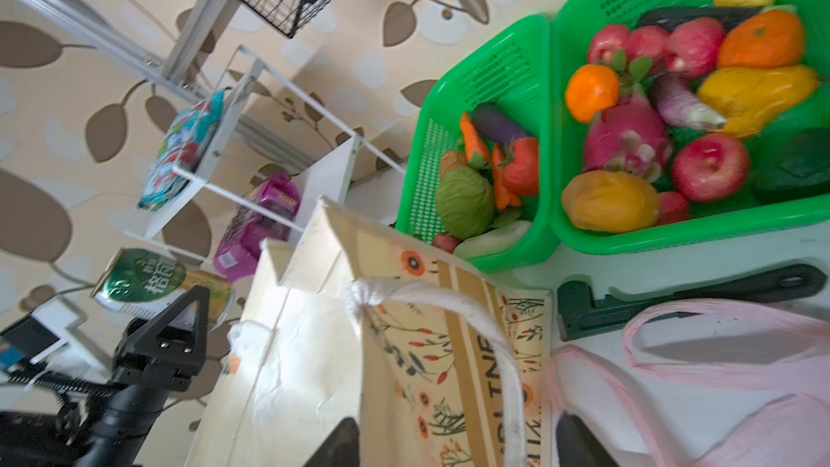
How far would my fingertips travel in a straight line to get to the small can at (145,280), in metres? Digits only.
0.434
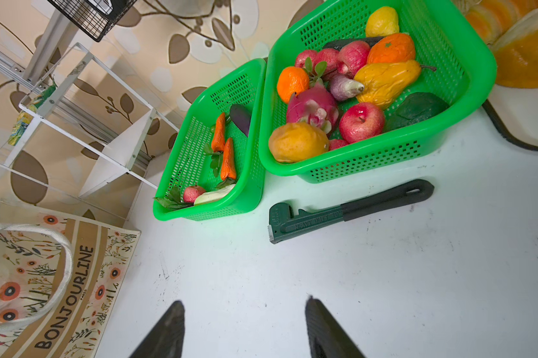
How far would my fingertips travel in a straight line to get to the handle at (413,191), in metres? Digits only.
0.279
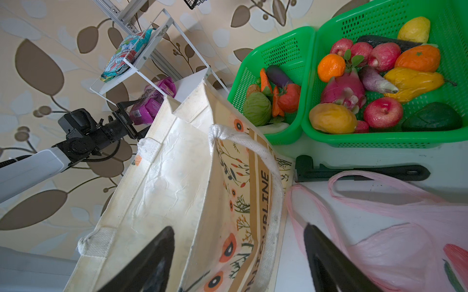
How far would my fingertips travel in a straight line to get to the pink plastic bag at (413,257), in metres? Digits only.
0.326
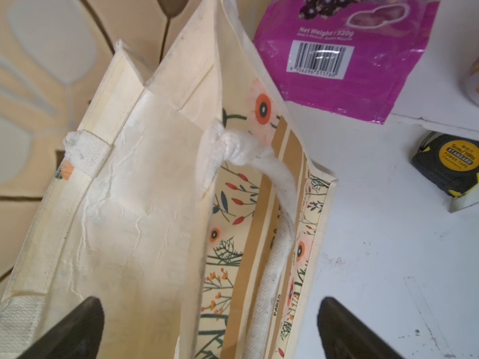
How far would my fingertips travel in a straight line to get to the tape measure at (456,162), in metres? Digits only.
0.390
